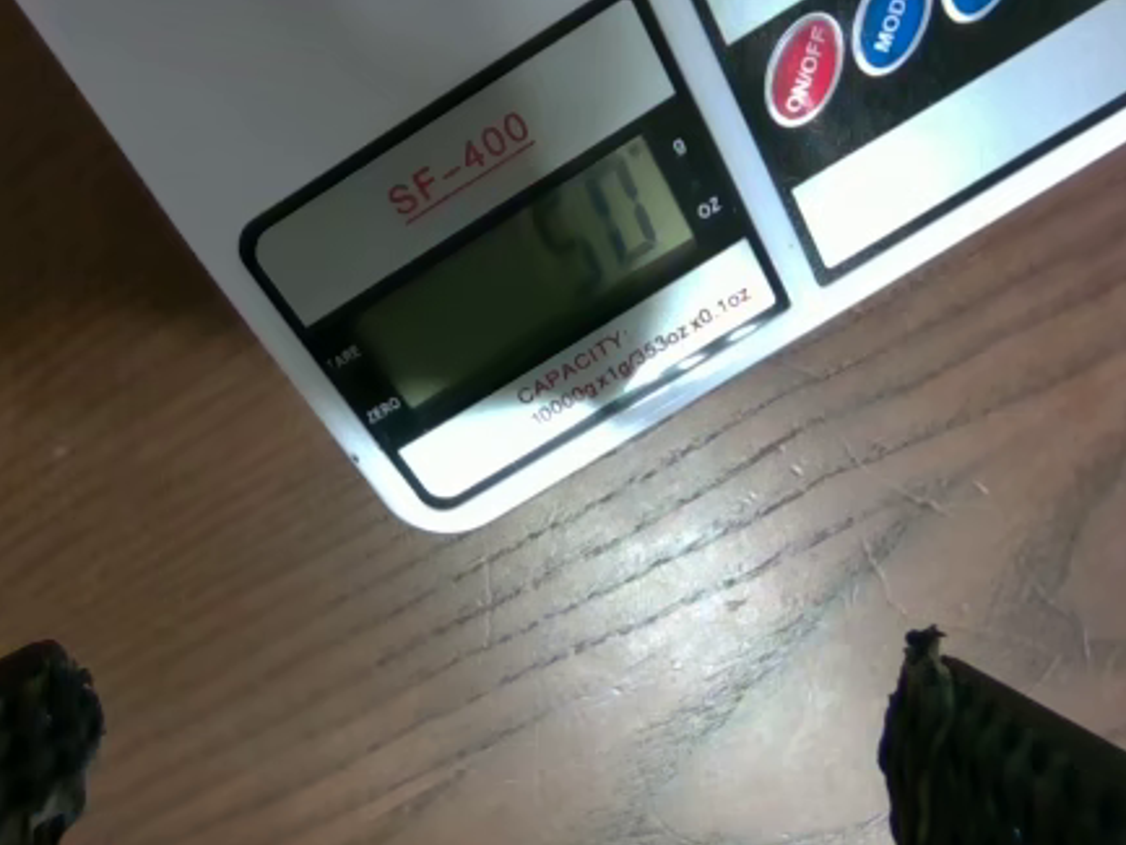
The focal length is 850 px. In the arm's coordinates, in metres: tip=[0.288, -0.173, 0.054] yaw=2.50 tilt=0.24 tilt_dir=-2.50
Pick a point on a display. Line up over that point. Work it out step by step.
Display: at (539, 276)
Going straight down, the gripper lands at: (470, 537)
Offset right in the image ≈ 0.011 m
Offset up in the image ≈ 0.044 m
Image right, in the arm's axes = (cos(yaw), sin(yaw)) = (cos(2.50), sin(2.50)) = (-0.801, 0.598)
Image up, in the arm's axes = (-sin(yaw), cos(yaw)) = (-0.598, -0.801)
Move = offset right * image right + offset up * image up = 0.011 * (-0.801, 0.598) + 0.044 * (-0.598, -0.801) = (-0.035, -0.029) m
Goal = tip + move = (0.288, -0.173) + (-0.035, -0.029) = (0.253, -0.202) m
Length of the move = sqrt((-0.035)^2 + (-0.029)^2) = 0.045 m
Lined up already (within 0.02 m)? 0.045 >= 0.02, so no
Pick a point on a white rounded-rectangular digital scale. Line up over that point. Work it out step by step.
White rounded-rectangular digital scale: at (539, 162)
Going straight down, the gripper lands at: (470, 537)
Offset right in the image ≈ 0.010 m
Offset up in the image ≈ 0.061 m
Image right, in the arm's axes = (cos(yaw), sin(yaw)) = (cos(2.50), sin(2.50)) = (-0.801, 0.598)
Image up, in the arm's axes = (-sin(yaw), cos(yaw)) = (-0.598, -0.801)
Move = offset right * image right + offset up * image up = 0.010 * (-0.801, 0.598) + 0.061 * (-0.598, -0.801) = (-0.044, -0.043) m
Goal = tip + move = (0.288, -0.173) + (-0.044, -0.043) = (0.244, -0.216) m
Length of the move = sqrt((-0.044)^2 + (-0.043)^2) = 0.062 m
Lined up already (within 0.02 m)? 0.062 >= 0.02, so no
